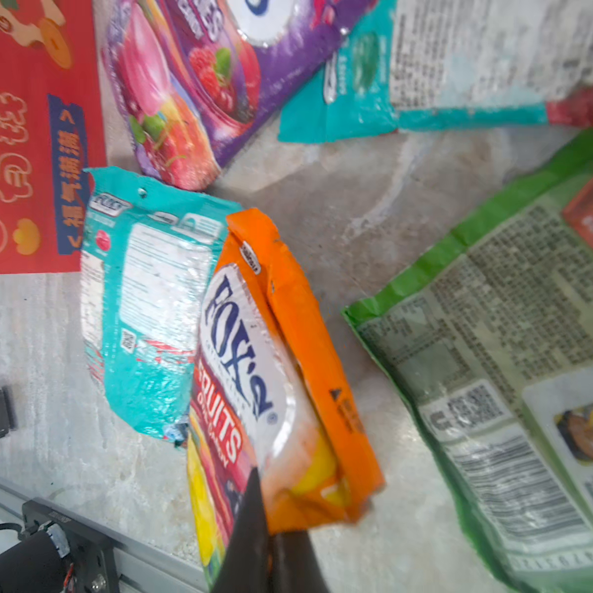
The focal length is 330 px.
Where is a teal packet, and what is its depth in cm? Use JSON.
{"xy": [156, 229], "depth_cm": 18.5}
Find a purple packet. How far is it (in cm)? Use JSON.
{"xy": [205, 63], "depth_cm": 16.2}
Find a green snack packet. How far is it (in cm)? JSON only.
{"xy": [568, 340], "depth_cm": 10.5}
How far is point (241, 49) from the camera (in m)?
0.15
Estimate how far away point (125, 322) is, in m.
0.20
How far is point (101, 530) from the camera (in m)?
0.33
